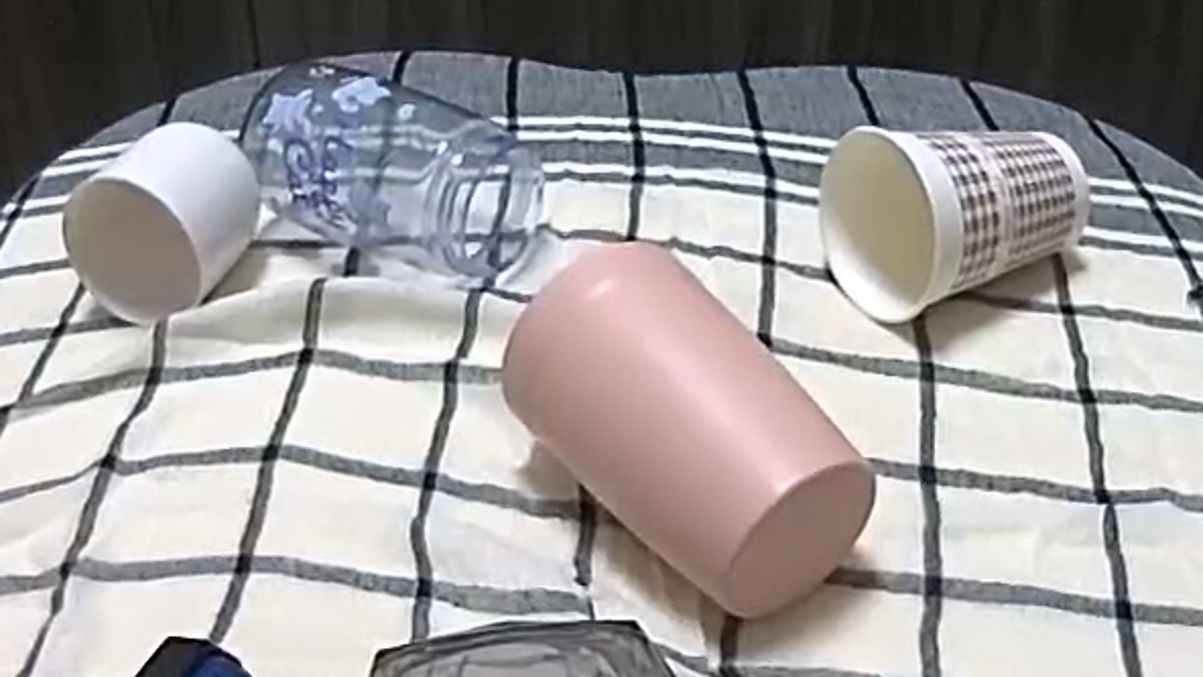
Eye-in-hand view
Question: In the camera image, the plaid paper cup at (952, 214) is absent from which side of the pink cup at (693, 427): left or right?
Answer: left

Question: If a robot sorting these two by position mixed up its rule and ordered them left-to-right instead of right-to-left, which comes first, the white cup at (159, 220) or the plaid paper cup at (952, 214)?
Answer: the white cup

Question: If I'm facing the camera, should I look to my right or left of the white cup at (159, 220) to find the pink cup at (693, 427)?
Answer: left

